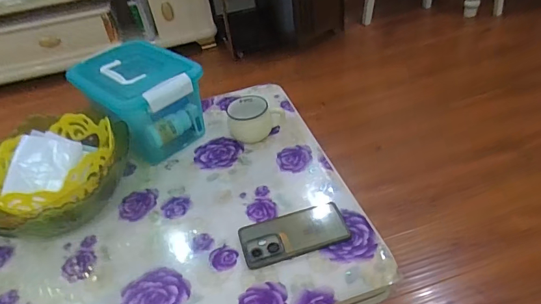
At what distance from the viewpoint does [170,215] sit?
700mm

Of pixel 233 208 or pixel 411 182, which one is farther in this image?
pixel 411 182

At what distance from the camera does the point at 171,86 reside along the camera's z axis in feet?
2.43

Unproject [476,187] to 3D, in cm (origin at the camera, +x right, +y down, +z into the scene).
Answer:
(66.0, 11.3, 131.4)

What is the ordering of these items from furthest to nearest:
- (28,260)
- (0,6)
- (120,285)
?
(0,6)
(28,260)
(120,285)

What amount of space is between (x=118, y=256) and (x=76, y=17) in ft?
6.26

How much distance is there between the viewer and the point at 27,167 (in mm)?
654

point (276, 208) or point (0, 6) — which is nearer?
point (276, 208)

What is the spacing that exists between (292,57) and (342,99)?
1.307 feet

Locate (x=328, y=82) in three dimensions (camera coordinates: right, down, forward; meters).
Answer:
(0.286, -0.343, 2.019)

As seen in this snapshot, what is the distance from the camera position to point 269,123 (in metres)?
0.84

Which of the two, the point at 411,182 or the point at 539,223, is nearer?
the point at 539,223

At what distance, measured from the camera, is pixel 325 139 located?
66.71 inches

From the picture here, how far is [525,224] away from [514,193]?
94mm

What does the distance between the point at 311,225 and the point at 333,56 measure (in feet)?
5.60

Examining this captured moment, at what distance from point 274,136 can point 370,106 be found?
3.226 ft

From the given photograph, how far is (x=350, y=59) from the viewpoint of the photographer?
2.17m

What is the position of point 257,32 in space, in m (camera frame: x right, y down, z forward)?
(-0.070, -0.626, 2.144)

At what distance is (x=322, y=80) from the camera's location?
203.6 cm

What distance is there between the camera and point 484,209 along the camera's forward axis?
128.3cm

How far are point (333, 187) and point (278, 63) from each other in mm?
1517

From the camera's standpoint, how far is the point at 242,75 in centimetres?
224.7

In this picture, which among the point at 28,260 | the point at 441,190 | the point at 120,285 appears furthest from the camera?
the point at 441,190
